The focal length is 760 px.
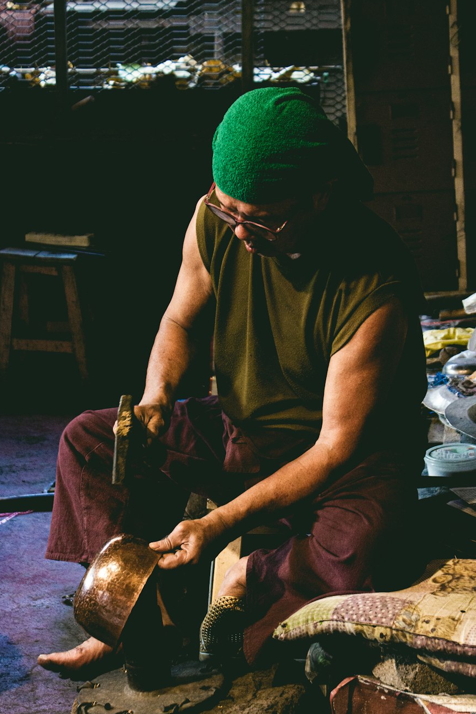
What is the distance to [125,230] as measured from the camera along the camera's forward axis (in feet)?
20.6

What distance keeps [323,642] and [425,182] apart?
4.21 metres

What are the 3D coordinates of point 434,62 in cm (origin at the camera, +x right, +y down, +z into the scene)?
(141, -211, 545)

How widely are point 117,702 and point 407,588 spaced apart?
829mm

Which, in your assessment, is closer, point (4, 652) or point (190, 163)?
point (4, 652)

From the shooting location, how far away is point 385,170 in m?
5.48

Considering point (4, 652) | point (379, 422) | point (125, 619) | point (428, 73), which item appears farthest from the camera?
point (428, 73)

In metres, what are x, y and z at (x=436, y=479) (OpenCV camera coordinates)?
(0.72, 0.44, 2.73)

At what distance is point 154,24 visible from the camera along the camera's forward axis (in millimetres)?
5807

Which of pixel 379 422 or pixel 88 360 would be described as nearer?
pixel 379 422

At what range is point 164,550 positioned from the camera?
1.93 meters

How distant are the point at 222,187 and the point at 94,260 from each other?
3.80 metres

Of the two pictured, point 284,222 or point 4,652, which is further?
point 4,652

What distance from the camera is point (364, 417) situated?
207cm

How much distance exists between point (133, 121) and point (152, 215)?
0.77m

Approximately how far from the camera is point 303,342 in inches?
86.7

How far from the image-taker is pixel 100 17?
582 centimetres

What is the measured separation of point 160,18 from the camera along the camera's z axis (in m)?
5.79

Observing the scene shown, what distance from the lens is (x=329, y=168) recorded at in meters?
2.02

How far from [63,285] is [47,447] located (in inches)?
74.9

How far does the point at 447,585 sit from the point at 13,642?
1590mm

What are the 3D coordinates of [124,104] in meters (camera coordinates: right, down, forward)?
(-0.88, -1.97, 5.92)

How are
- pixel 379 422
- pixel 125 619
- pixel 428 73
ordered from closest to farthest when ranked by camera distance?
pixel 125 619, pixel 379 422, pixel 428 73
